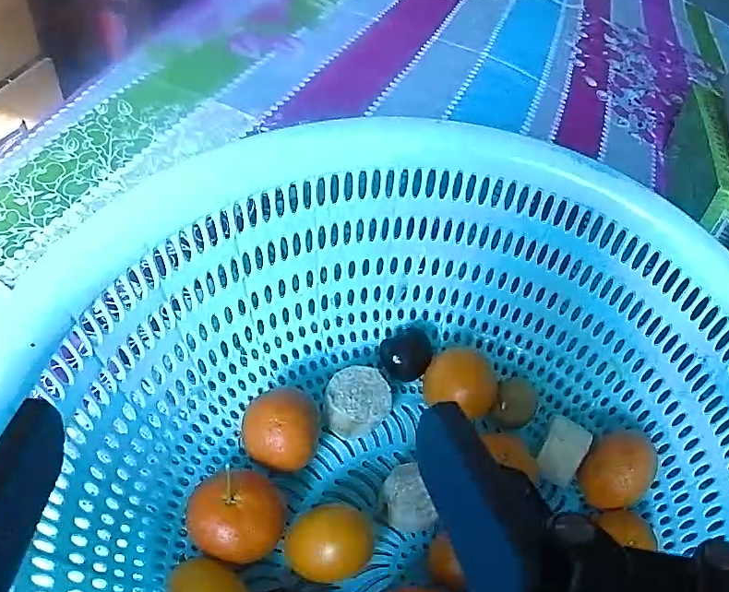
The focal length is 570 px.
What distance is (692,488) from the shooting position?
0.240 m

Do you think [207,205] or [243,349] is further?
[243,349]

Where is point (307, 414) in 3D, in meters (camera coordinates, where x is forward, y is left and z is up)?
(0.243, 0.024, -0.052)

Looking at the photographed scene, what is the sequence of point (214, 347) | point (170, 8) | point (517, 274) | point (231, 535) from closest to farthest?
point (231, 535) → point (214, 347) → point (517, 274) → point (170, 8)

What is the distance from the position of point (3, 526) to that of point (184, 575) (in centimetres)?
14.1

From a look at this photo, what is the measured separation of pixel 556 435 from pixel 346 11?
470 mm

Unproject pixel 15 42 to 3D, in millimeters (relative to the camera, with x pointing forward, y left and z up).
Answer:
(827, 624, 477)

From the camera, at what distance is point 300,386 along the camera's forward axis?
276 millimetres

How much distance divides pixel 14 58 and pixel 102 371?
0.967m

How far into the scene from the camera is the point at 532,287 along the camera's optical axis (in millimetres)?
291

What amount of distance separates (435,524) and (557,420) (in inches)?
3.02

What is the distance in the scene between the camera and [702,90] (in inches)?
16.53

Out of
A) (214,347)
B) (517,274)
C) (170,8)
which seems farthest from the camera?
(170,8)

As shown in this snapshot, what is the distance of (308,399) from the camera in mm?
249

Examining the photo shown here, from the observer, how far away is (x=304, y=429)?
24.0cm

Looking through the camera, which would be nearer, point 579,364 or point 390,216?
point 390,216

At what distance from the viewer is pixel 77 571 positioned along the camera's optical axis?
0.561 ft

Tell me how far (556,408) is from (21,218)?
34.5 cm

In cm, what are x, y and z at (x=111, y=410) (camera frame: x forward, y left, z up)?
(20.3, 9.7, -4.6)

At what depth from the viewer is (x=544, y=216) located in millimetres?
271

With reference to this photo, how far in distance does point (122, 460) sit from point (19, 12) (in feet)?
3.242

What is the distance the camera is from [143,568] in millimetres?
205

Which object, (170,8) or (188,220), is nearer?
(188,220)
